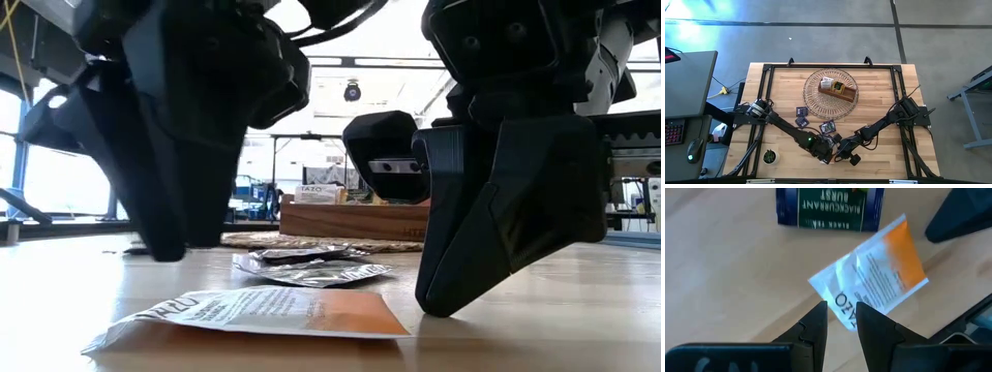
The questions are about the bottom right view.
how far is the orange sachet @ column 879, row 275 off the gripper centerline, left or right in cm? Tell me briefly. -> 2.7 centimetres to the right or so.
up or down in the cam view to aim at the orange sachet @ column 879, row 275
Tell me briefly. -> Head up to aim at the orange sachet @ column 879, row 275.
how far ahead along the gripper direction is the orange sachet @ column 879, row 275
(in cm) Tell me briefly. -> That'd be 2.1 centimetres.
